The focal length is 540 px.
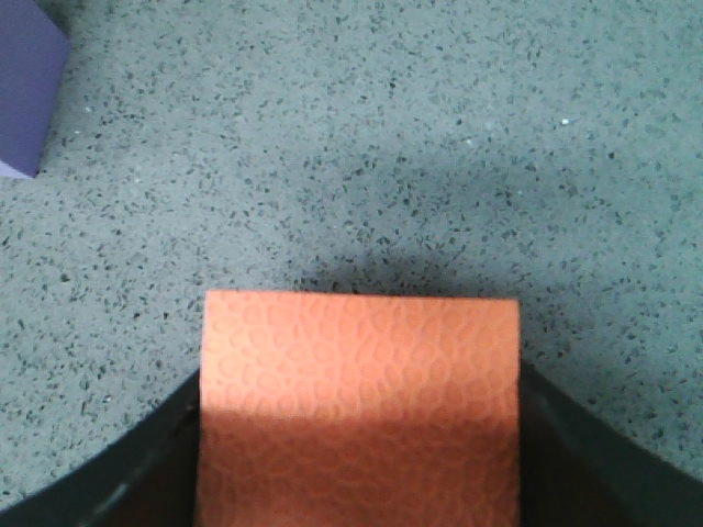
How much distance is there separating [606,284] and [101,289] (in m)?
0.176

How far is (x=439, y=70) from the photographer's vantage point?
206 millimetres

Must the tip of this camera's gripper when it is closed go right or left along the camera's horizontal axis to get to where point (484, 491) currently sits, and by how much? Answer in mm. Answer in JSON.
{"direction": "right", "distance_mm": 18}

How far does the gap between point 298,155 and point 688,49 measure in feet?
0.490

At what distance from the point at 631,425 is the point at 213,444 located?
5.74 inches

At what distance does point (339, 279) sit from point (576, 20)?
5.25 inches

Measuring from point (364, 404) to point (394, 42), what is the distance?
0.157m

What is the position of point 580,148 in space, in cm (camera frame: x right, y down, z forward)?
(8.3, -3.7, 19.5)

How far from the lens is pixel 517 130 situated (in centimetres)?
19.9

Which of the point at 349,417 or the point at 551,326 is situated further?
the point at 551,326

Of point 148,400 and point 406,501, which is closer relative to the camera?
point 406,501

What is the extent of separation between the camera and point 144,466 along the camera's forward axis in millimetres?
76

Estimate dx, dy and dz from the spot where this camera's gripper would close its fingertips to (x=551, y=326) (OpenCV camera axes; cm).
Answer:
(6.5, -0.7, 6.5)

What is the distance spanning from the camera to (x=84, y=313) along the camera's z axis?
19.3cm

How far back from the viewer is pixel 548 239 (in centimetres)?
18.9

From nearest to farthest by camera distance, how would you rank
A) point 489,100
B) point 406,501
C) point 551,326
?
point 406,501, point 551,326, point 489,100

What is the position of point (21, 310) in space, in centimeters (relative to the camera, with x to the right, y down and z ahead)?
(-11.6, 2.1, 19.4)

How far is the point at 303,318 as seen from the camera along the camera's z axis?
101 millimetres

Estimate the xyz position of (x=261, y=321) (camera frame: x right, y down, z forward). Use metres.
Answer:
(-0.016, 0.013, 0.101)

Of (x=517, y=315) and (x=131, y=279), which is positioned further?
(x=131, y=279)

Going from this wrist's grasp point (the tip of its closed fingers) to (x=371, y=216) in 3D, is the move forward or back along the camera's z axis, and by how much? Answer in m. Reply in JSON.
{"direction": "forward", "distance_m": 0.078}

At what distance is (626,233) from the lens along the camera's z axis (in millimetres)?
187

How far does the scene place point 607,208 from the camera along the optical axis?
0.622 ft

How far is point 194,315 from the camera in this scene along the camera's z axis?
0.625 ft

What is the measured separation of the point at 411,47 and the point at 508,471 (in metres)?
0.174

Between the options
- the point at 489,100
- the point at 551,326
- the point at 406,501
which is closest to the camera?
the point at 406,501

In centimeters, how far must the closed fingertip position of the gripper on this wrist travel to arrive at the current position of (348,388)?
2.0
